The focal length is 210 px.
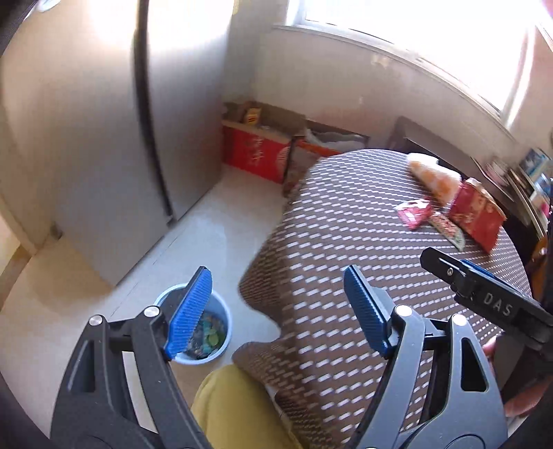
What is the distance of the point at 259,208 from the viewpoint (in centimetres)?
124.5

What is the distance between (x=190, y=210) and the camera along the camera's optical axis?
113.5cm

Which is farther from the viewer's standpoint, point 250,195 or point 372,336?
point 250,195

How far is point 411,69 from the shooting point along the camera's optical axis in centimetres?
80.2

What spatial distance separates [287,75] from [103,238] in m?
1.291

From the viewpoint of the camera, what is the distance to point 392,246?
220 mm

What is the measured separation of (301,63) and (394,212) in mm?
1193

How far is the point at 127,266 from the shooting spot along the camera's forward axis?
2.514 feet

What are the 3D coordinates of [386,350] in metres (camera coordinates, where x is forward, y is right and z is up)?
(0.061, 0.040, -0.050)

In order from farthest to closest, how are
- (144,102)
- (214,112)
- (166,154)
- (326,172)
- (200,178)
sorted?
(200,178)
(214,112)
(166,154)
(144,102)
(326,172)

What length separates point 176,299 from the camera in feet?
0.275

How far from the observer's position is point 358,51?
865 millimetres

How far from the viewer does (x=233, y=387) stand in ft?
0.879

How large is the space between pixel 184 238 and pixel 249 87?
104.9 centimetres

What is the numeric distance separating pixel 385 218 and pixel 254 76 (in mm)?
1347

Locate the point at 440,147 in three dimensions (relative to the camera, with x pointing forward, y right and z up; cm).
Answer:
(78.6, 79.0, 33.6)

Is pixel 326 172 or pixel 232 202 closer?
pixel 326 172
